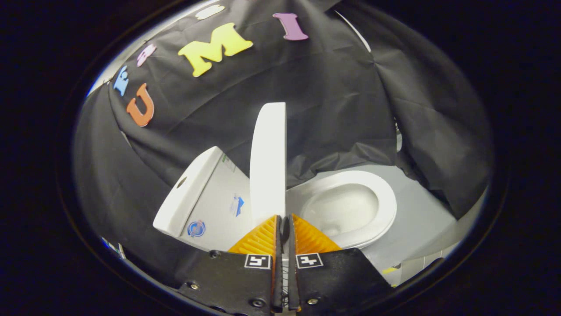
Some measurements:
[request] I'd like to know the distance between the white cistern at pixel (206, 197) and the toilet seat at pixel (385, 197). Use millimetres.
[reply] 537
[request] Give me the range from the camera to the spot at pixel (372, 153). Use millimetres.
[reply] 948
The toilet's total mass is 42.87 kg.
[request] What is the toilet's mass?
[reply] 42.87 kg
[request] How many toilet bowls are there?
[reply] There is one toilet bowl.
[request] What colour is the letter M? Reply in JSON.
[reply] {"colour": "yellow"}
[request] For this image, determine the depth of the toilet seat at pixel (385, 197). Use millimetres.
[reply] 353
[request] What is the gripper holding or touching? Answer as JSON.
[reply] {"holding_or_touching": "upright white toilet lid or seat"}
